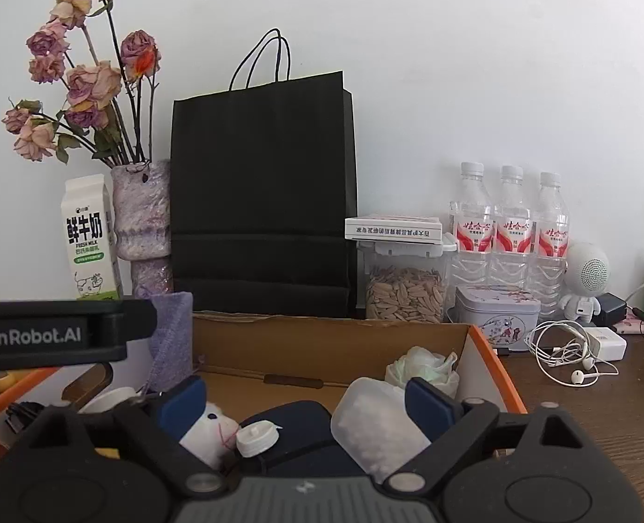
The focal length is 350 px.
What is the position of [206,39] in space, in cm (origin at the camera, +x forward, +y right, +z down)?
(49.8, -19.5, -40.1)

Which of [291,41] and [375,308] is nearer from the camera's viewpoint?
[375,308]

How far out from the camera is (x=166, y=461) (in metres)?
0.054

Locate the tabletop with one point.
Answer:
(623, 410)

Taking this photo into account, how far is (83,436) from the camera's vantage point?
5.7cm

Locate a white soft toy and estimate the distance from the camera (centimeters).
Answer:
(209, 431), 18.7 centimeters

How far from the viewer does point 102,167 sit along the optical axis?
0.587m

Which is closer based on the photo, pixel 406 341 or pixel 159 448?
pixel 159 448

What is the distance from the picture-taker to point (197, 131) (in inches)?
16.99

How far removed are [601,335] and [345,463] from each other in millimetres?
391

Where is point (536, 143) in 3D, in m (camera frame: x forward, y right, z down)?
(0.433, 0.326, -0.188)

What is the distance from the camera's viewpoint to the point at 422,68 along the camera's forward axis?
0.448 m

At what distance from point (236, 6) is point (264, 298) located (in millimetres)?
511

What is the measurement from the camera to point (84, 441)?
5.5 centimetres

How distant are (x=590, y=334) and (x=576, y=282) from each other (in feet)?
0.317

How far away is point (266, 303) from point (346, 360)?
0.579 ft

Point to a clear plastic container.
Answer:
(376, 429)

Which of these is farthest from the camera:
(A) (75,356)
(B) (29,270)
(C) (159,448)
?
(B) (29,270)

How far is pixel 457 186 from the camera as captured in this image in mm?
475

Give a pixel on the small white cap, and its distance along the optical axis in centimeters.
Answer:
(258, 438), 18.4 centimeters

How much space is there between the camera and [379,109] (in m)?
0.475
